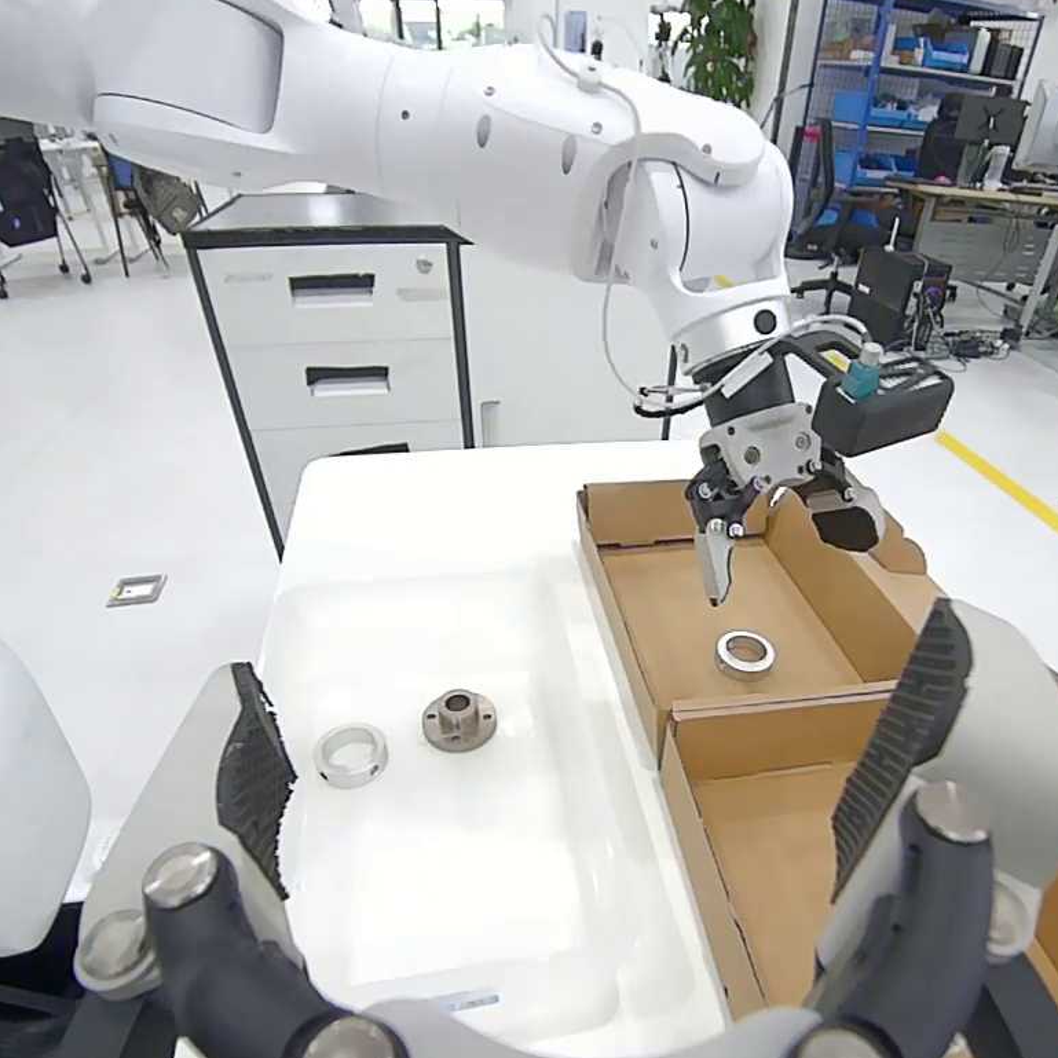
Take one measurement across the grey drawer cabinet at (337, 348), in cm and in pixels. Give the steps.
Physical size ≈ 38.7 cm
Edges: (226, 382), (464, 310)
Apparent size = sqrt((464 - 226)^2 + (382 - 310)^2) = 249 px
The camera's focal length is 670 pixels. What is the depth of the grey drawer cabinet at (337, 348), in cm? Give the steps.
Depth = focal length * physical size / apparent size = 670 * 38.7 / 249 = 104.1 cm
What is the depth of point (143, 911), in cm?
7.4
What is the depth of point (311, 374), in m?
1.07
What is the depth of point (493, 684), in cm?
54.7
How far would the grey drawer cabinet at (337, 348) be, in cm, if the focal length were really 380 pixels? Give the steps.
Depth = focal length * physical size / apparent size = 380 * 38.7 / 249 = 59.1 cm
